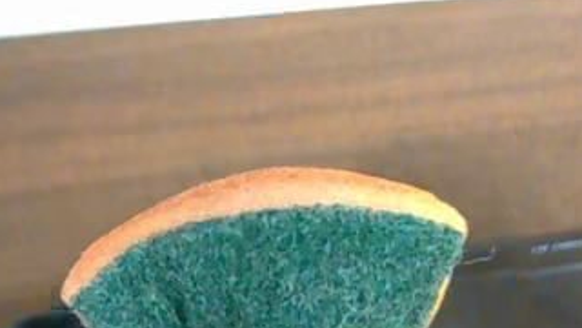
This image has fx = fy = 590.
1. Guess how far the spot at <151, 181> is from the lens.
roughly 415 millimetres
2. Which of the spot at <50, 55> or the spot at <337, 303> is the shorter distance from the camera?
the spot at <337, 303>
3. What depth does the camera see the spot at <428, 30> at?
roughly 521 millimetres
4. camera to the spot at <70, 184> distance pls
roughly 408 millimetres
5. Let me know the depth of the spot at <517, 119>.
roughly 471 millimetres
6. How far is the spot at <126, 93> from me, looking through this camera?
roughly 457 millimetres
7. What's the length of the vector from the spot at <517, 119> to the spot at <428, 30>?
roughly 111 millimetres
